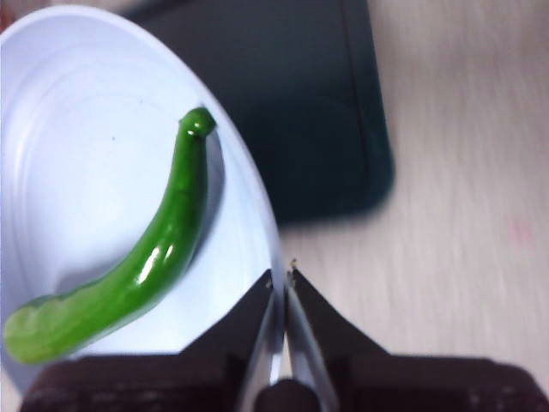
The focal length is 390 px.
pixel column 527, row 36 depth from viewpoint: 18 cm
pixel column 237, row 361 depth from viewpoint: 7 cm
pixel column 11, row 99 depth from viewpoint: 17 cm
